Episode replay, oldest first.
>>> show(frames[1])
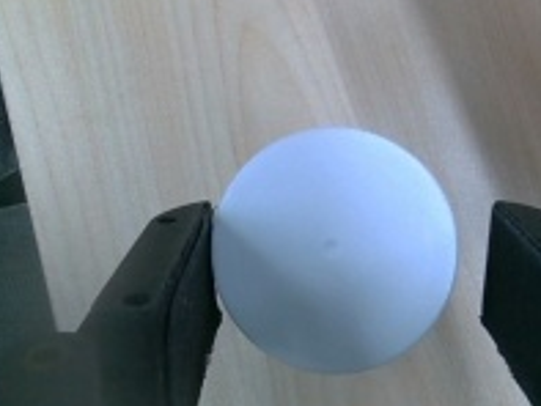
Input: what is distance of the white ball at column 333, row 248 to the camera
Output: Around 0.088 meters.
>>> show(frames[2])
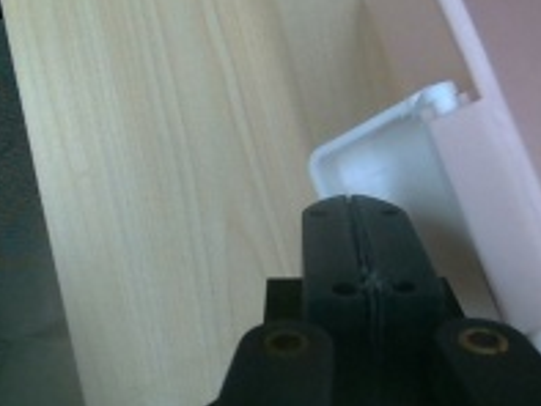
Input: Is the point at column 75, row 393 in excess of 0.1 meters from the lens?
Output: Yep
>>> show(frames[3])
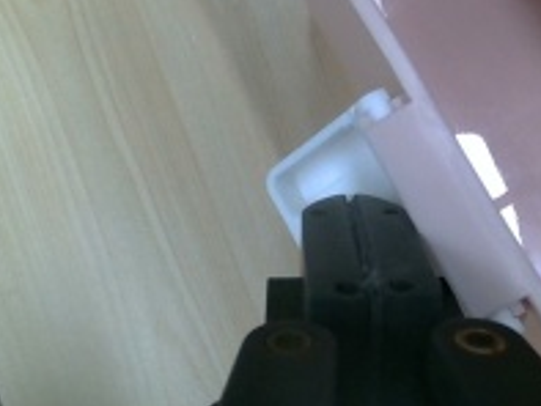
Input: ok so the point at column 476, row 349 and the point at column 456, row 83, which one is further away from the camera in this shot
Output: That's the point at column 456, row 83.
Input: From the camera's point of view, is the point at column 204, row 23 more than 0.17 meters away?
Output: Yep
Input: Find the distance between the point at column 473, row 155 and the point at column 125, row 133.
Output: It's about 0.129 meters.
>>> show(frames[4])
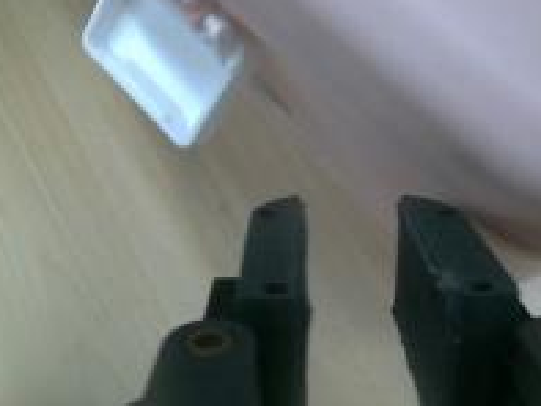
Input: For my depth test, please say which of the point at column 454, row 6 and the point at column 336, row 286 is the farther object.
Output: The point at column 336, row 286 is the farther one.
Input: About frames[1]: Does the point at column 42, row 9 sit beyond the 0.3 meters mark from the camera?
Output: Nope
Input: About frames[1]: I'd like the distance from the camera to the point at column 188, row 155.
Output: 0.160 meters or so.
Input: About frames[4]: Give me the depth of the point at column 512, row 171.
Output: I'd say 0.087 meters.
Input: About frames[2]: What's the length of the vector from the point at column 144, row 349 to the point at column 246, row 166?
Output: They're about 0.079 meters apart.
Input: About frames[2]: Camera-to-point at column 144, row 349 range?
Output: I'd say 0.225 meters.
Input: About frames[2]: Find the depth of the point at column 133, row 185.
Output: 0.230 meters.
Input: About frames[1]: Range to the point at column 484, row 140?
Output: 0.148 meters.
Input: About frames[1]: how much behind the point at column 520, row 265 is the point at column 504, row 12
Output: Around 0.063 meters, I think.
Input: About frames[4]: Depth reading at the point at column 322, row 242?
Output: Approximately 0.240 meters.
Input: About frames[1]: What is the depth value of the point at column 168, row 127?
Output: That's 0.162 meters.
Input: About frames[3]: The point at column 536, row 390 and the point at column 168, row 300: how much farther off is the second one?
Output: Roughly 0.161 meters farther from the camera.
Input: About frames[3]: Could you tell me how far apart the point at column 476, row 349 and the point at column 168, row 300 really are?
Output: Close to 0.166 meters.
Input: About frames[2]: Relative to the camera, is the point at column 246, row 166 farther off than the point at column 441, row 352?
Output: Yep
